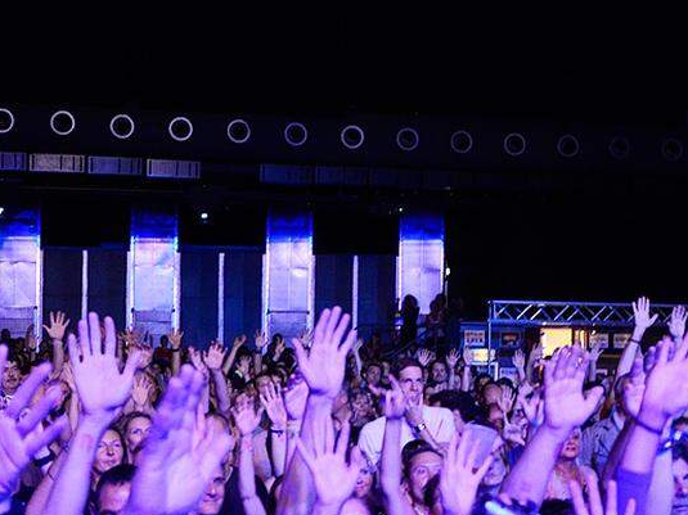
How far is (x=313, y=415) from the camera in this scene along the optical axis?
10.0 ft

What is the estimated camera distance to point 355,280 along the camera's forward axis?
2042 centimetres

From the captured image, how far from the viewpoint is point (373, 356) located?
13.7 metres

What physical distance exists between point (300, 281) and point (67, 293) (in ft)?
11.4

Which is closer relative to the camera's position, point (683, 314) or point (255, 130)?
point (683, 314)

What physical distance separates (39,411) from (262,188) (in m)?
15.3

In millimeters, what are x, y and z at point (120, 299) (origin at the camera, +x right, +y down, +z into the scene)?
(-3362, 640, 19952)

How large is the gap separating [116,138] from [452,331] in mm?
4683

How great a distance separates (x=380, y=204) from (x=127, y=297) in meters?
4.35

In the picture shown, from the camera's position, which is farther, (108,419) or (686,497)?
(686,497)

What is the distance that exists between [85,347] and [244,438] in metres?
2.24

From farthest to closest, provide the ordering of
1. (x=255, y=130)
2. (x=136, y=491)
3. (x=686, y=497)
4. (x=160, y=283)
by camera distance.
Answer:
1. (x=160, y=283)
2. (x=255, y=130)
3. (x=686, y=497)
4. (x=136, y=491)

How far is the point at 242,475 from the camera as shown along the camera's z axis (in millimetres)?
4533

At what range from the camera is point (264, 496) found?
19.6 feet

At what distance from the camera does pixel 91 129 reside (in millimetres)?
15775

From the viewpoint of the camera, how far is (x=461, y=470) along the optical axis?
9.05 feet

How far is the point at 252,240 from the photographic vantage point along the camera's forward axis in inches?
799

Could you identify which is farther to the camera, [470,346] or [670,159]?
[670,159]

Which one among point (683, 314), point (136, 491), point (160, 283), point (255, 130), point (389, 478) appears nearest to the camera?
point (136, 491)

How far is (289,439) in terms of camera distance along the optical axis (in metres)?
4.54

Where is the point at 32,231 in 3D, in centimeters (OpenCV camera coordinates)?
(-460, -38, 1968)

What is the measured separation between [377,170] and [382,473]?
13.1 m

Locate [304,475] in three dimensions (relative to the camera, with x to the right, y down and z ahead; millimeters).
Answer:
(-99, 543, 3282)
